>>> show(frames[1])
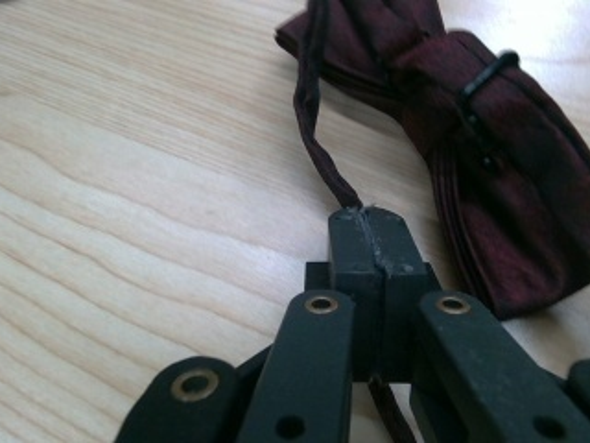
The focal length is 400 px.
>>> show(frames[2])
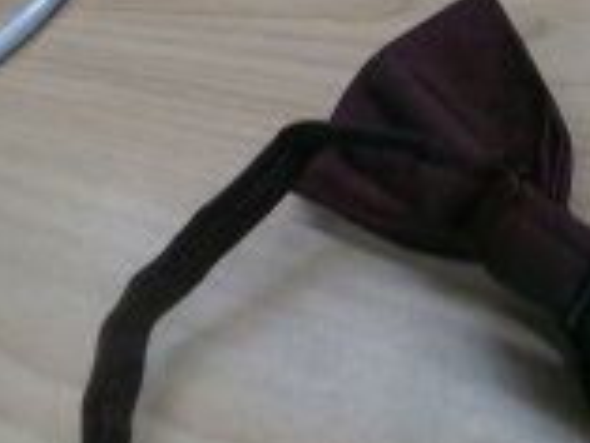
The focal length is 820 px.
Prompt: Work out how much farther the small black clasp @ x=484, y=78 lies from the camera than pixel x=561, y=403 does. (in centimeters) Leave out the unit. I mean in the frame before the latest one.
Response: 4.1

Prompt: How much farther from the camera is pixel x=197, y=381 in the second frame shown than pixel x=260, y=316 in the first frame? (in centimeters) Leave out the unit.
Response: 5.7

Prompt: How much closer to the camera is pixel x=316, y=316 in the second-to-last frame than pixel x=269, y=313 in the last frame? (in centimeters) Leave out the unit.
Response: 10.4

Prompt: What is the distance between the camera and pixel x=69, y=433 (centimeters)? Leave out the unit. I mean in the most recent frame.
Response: 16.9

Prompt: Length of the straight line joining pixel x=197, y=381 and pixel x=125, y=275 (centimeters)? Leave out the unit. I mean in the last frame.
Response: 3.1

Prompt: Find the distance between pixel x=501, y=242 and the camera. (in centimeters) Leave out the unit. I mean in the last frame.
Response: 15.1

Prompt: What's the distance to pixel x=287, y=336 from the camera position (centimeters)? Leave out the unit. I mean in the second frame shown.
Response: 16.7

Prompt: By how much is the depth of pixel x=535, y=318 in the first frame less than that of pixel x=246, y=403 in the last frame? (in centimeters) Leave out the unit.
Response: 7.3

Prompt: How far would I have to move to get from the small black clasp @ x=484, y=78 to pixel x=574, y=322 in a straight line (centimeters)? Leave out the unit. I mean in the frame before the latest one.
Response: 6.9

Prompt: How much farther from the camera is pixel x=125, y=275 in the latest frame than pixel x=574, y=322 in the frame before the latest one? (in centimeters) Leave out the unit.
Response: 8.1

